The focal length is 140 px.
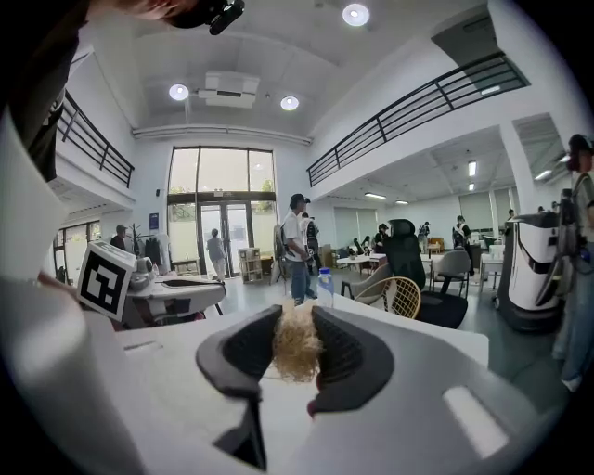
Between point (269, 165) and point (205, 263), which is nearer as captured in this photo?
point (205, 263)

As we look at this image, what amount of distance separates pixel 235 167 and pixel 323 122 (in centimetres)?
332.8

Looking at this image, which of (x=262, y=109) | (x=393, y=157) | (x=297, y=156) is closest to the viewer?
(x=393, y=157)

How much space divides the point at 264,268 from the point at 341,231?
3.22 metres

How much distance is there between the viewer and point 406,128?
1.89 meters

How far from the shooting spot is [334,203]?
17.430ft

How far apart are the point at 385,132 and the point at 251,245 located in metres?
4.59

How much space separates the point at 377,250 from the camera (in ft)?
10.65

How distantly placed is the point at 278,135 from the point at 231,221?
3.37 m

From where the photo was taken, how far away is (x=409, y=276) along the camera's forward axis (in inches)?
37.34

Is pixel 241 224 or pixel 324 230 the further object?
pixel 324 230

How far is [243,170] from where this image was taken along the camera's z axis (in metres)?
4.23

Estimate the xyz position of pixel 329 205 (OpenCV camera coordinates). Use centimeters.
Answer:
(115.9, -124.6, 521.0)

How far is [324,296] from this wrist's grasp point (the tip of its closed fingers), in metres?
0.45

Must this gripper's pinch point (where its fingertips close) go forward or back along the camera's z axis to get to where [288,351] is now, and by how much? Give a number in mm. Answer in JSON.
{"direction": "back", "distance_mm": 23}

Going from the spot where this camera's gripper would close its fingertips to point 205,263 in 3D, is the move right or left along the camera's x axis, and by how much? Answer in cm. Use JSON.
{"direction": "left", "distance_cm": 270.8}

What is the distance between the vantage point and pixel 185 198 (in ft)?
11.34

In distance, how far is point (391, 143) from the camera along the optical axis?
6.993ft

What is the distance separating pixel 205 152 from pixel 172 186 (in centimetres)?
155.3

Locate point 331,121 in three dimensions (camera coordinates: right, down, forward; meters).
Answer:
(1.041, -3.687, 3.591)

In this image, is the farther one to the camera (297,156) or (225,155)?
(297,156)

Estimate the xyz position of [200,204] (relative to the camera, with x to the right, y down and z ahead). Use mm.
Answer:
(-2950, -1012, 3670)

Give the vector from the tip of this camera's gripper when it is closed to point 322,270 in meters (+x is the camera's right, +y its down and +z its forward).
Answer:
(0.100, 0.074, 0.427)

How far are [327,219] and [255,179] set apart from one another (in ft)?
9.53

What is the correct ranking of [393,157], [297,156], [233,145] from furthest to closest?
[297,156]
[233,145]
[393,157]

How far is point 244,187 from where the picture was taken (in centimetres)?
422.7

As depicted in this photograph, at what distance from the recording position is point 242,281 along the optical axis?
140.55 inches
